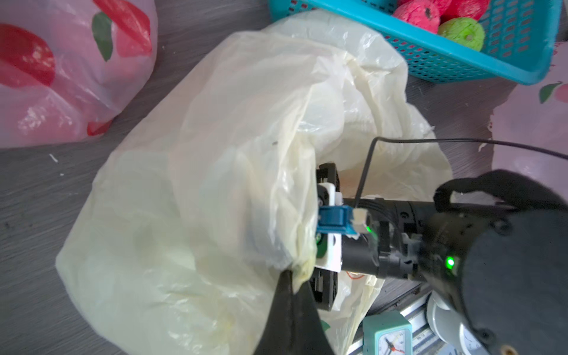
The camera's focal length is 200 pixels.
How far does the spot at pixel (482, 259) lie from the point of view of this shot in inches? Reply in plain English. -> Estimated at 2.9 inches.
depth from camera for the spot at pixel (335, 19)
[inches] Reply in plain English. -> Depth: 6.5 inches.
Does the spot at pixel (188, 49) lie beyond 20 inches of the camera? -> no
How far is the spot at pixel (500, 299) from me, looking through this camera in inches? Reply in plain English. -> It's 2.7 inches away.
